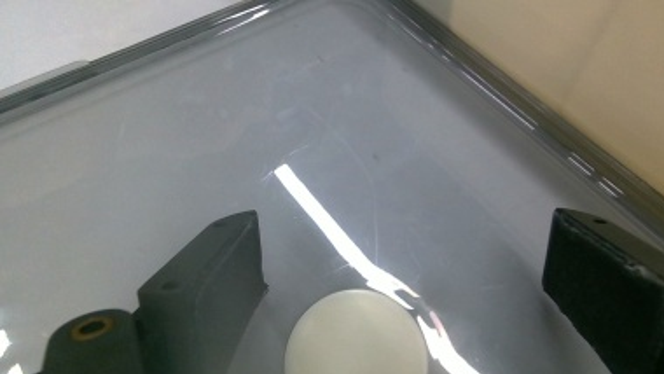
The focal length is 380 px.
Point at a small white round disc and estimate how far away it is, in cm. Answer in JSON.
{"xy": [355, 352], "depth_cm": 9.5}
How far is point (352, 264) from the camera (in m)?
0.111
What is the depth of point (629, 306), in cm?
6.7
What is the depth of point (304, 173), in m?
0.127
